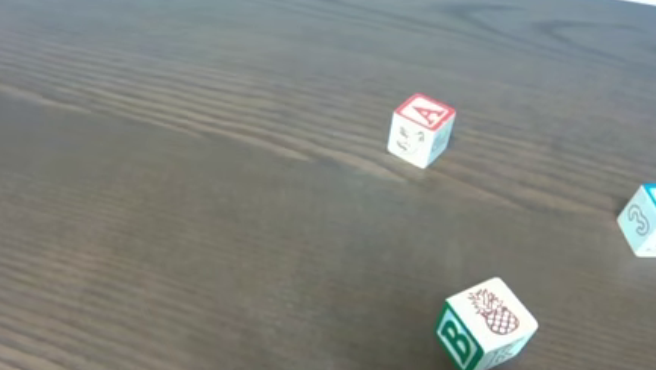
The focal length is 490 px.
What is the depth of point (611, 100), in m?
0.385
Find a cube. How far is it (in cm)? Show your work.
Pixel: (487, 328)
Edge pixels: (444, 345), (523, 306)
Size in pixels = sqrt((523 - 444)^2 + (345 - 306)^2) = 88 px
True size: about 3.9 cm
Distance = focal length * true size / size in pixels = 490 * 3.9 / 88 = 21.7 cm
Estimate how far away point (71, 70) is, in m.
0.362
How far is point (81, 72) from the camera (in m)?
0.361
